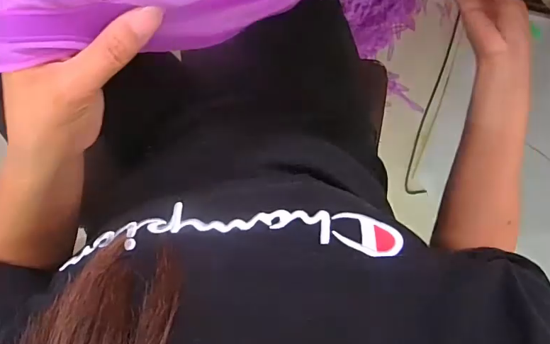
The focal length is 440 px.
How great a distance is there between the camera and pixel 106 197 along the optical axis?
0.33 meters

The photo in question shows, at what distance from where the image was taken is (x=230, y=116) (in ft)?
1.36

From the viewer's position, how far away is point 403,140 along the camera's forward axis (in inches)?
46.60

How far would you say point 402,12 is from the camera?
3.243 feet

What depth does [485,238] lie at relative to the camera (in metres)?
0.40

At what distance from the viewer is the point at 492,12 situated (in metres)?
0.37

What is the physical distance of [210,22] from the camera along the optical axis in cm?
23.1

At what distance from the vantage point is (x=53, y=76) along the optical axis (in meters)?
0.19
